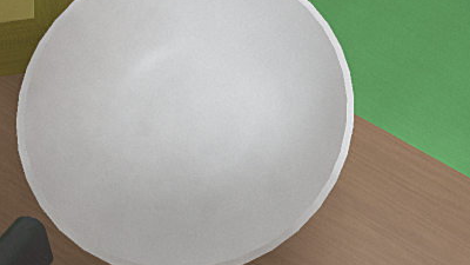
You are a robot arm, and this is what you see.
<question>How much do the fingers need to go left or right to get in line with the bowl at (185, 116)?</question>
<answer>4.7 centimeters to the left</answer>
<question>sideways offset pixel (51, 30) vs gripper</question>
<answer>10.1 centimeters to the left</answer>
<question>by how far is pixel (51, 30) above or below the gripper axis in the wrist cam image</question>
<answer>3.0 centimeters up</answer>
